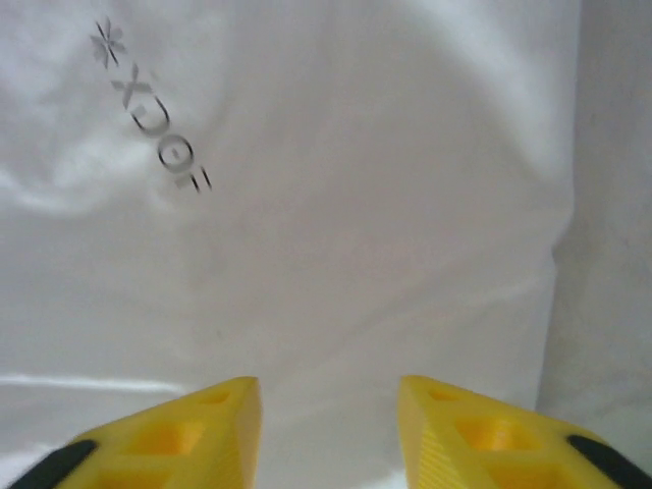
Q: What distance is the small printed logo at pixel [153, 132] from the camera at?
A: The depth is 17.9 cm.
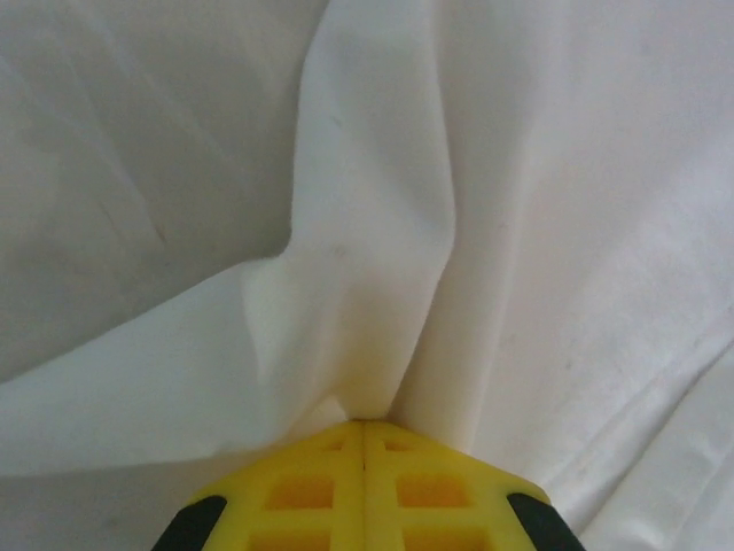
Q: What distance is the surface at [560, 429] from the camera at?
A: The depth is 11.6 cm.
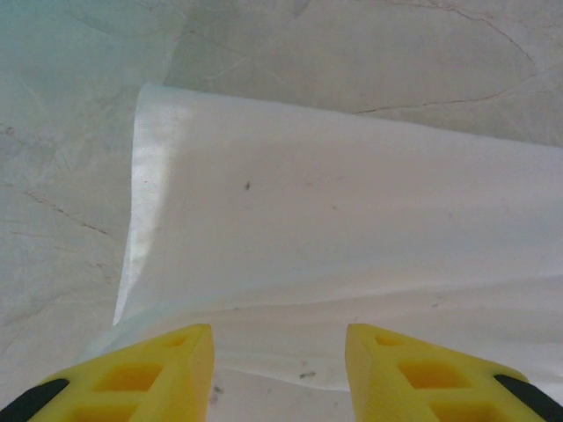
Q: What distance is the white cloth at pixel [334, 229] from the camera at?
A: The depth is 14.7 cm.
